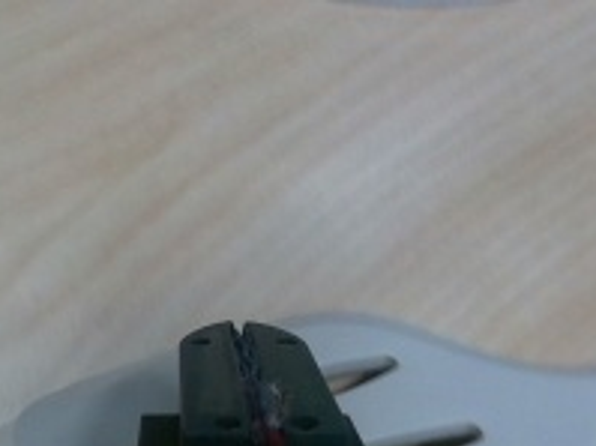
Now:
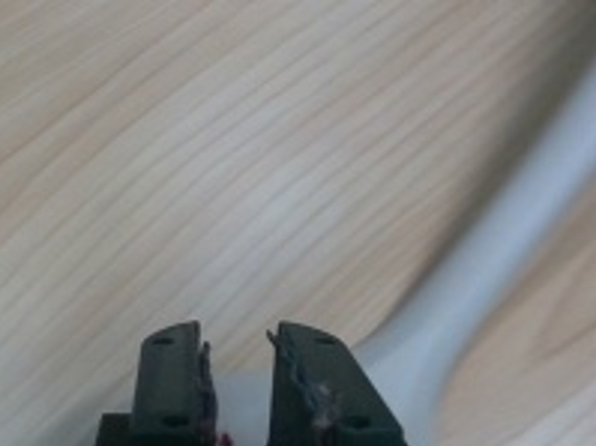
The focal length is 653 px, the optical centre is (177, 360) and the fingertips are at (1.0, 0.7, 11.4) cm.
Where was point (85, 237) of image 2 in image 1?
[304, 248]
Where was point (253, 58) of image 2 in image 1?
[475, 82]
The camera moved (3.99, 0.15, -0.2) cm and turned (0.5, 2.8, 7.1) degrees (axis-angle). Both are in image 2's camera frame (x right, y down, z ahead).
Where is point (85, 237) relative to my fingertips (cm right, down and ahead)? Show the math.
Same point in image 1: (304, 248)
Lens distortion: small
With the camera's turn undone = (304, 248) rotated by (-0.5, -2.8, -7.1) degrees = (257, 242)
Disparity in x = 257 - 85 = 172 px
Pixels from centre = 257 - 177 = 80 px
Depth = (focal length * move right - pixels from centre * move ahead) / disparity = (653 * 3.99 - 80 * (-0.2)) / 172 = (2605.47 - (-16)) / 172 = 2621.47 / 172 = 15.2 cm
Right of the camera = (x - centre x) * depth / focal length = (85 - 177) * 15.2 / 653 = -2.1 cm
Down from the camera = (y - centre y) * depth / focal length = (237 - 360) * 15.2 / 653 = -2.9 cm
From the fingertips = (right, down, depth) - fingertips = (-2.1, -2.9, 15.2) - (1.0, 0.7, 11.4) = (-3.1, -3.6, 3.8) cm
Would closing now pinch that exact spot? no
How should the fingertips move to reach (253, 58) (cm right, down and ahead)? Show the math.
Same point in image 1: (475, 82)
Lens distortion: small
With the camera's turn undone = (475, 82) rotated by (-0.5, -2.8, -7.1) degrees = (401, 62)
Disparity in x = 401 - 253 = 148 px
Pixels from centre = 401 - 177 = 224 px
Depth = (focal length * move right - pixels from centre * move ahead) / disparity = (653 * 3.99 - 224 * (-0.2)) / 148 = (2605.47 - (-44.8)) / 148 = 2650.27 / 148 = 17.9 cm
Right of the camera = (x - centre x) * depth / focal length = (253 - 177) * 17.9 / 653 = 2.1 cm
Down from the camera = (y - centre y) * depth / focal length = (58 - 360) * 17.9 / 653 = -8.3 cm
From the fingertips = (right, down, depth) - fingertips = (2.1, -8.3, 17.9) - (1.0, 0.7, 11.4) = (1.1, -9.0, 6.5) cm
Would closing now pinch that exact spot? no
